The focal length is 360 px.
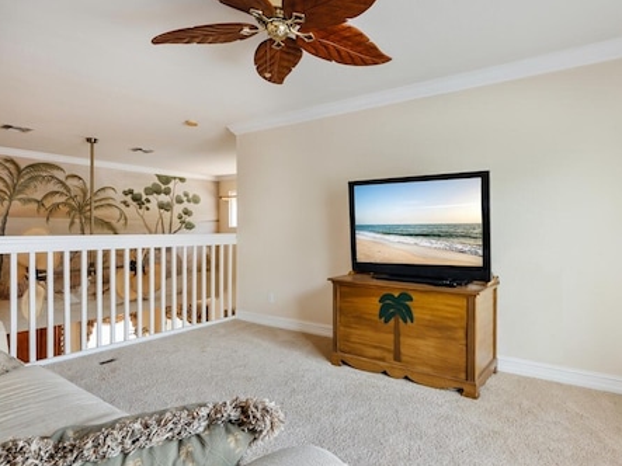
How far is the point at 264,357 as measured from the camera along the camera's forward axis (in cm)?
320

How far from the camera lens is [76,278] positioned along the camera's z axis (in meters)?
6.02

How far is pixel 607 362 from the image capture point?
2228 millimetres

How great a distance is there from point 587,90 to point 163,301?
427 centimetres

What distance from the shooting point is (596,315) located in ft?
7.45

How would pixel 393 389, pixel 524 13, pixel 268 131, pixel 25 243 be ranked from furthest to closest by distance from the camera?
1. pixel 268 131
2. pixel 25 243
3. pixel 393 389
4. pixel 524 13

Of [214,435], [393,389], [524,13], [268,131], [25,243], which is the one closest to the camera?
[214,435]

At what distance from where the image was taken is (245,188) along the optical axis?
451cm

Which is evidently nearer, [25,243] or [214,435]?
[214,435]

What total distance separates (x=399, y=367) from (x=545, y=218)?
60.0 inches

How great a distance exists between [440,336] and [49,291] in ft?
10.4

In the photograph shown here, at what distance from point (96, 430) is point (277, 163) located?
361cm

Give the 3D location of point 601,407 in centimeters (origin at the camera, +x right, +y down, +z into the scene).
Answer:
(178, 107, 202)

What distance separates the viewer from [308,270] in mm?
3881

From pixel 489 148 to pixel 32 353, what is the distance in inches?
155

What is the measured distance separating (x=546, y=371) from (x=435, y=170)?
1751mm

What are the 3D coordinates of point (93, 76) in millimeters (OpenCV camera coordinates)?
(-1723, -1272, 3198)

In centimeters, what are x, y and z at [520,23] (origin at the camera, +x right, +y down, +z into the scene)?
(128, -128, 204)

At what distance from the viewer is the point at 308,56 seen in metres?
2.68

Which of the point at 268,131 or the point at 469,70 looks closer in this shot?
the point at 469,70

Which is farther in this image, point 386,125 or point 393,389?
point 386,125

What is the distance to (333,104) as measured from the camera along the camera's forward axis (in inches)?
142

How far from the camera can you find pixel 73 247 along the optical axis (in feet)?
11.5
